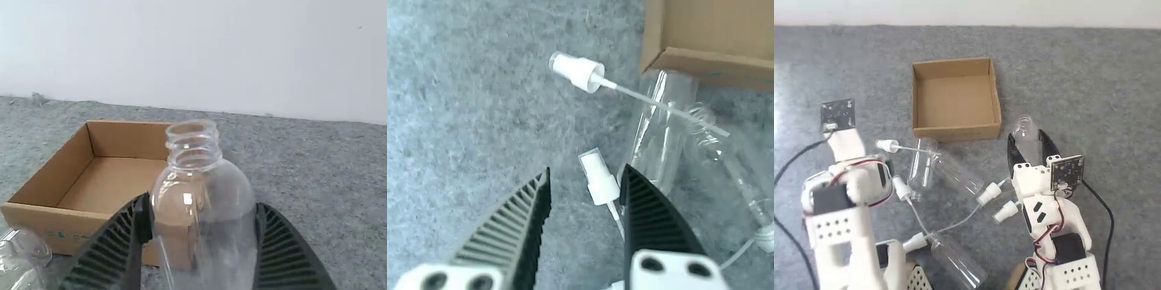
**Question:** Need depth of the surface at (40, 1) from the camera. I need it in millimeters. Reply in plain English.
**Answer:** Depth: 448 mm.

**Question:** What is the depth value of the surface at (292, 20) in millimeters? Reply in plain English.
**Answer:** 368 mm, roughly.

**Question:** Depth estimate for the surface at (125, 49), please. I need it in millimeters. Reply in plain English.
**Answer:** 452 mm or so.

**Question:** In three-dimensional space, how far apart are the surface at (91, 288) and the surface at (51, 54) in millimeters? Reply in plain English.
**Answer:** It's about 491 mm.

**Question:** How far does the surface at (40, 1) sit from the surface at (125, 49) in millimeters? Reply in plain English.
**Answer:** Approximately 138 mm.

**Question:** What distance is the surface at (51, 54) from the camera at in millimeters? Reply in plain English.
**Answer:** Looks like 494 mm.

**Question:** what is distance between the surface at (136, 24) and the surface at (292, 20)
I need it in millimeters. Reply in plain English.
**Answer:** They're about 209 mm apart.

**Question:** What is the depth value of the surface at (362, 19) in millimeters? Reply in plain English.
**Answer:** The surface at (362, 19) sits about 346 mm away.

